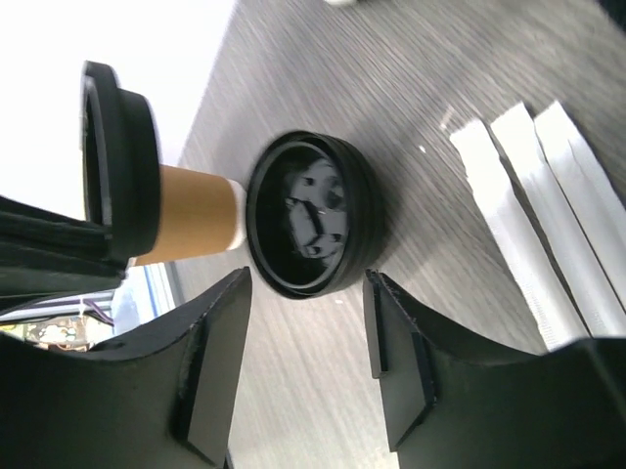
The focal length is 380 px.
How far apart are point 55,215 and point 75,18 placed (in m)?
0.330

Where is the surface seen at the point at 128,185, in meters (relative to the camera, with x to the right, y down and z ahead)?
(-0.064, -0.017, 0.132)

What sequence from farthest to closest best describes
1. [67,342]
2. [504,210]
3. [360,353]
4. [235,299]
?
[67,342], [360,353], [504,210], [235,299]

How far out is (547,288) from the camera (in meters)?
0.138

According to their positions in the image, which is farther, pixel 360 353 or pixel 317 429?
pixel 317 429

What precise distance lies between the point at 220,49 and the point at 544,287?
0.336 metres

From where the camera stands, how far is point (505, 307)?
154 millimetres

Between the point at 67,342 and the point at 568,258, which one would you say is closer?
the point at 568,258

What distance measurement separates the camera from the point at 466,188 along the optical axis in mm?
167

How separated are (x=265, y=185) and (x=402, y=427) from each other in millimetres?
162

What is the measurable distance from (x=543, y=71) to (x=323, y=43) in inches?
5.54

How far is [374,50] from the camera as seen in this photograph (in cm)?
20.8

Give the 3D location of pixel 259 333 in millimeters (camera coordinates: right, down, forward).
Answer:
(-44, 79, 305)

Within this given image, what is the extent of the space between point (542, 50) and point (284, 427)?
27.4 centimetres

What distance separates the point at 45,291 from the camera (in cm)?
13.8

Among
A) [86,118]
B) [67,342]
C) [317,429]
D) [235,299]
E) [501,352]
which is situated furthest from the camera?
[67,342]

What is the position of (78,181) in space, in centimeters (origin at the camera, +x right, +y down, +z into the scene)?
(-31.4, -7.1, 50.6)

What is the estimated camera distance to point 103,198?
0.136 m

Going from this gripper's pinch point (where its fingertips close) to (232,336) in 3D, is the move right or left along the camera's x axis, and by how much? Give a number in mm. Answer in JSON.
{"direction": "left", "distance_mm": 23}

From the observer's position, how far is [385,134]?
0.202m

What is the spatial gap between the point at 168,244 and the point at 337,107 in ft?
0.498

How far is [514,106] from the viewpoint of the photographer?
149mm

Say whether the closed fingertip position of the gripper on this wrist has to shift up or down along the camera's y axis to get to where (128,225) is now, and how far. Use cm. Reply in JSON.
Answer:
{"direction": "up", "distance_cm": 2.1}

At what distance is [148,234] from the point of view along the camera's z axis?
14.1 cm

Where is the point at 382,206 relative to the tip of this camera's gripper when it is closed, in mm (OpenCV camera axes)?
(38, -32, 47)

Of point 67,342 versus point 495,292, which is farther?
point 67,342

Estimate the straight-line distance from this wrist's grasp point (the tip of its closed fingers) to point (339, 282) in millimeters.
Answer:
44
